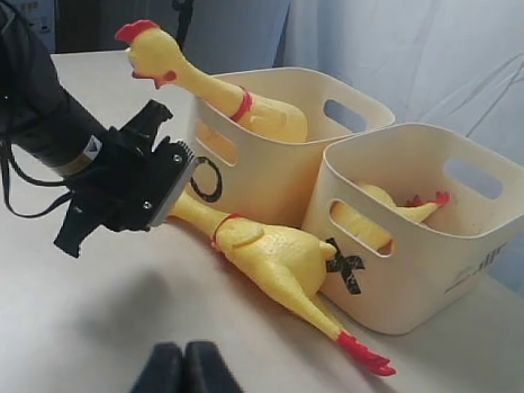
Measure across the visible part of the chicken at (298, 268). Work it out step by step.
Physical size ≈ 7.7 cm
Opposite edges: (275, 300), (319, 241)
Size in the image = sqrt((319 - 275)^2 + (300 - 241)^2) = 74 px
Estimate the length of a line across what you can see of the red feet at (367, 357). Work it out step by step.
Physical size ≈ 6.3 cm
Opposite edges: (337, 338), (393, 374)
Size in the image = sqrt((393 - 337)^2 + (374 - 338)^2) = 67 px
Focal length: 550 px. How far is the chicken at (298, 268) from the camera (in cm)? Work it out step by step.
Depth = focal length * physical size / size in the image = 550 * 7.7 / 74 = 57.2 cm
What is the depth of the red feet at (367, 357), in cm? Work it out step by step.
Depth = focal length * physical size / size in the image = 550 * 6.3 / 67 = 51.7 cm
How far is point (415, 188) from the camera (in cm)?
72.9
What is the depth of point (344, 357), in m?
0.546
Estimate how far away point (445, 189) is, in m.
0.713
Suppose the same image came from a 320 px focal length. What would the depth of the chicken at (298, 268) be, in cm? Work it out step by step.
Depth = focal length * physical size / size in the image = 320 * 7.7 / 74 = 33.3 cm
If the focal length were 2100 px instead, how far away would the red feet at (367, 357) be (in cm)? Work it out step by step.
Depth = focal length * physical size / size in the image = 2100 * 6.3 / 67 = 197.5 cm
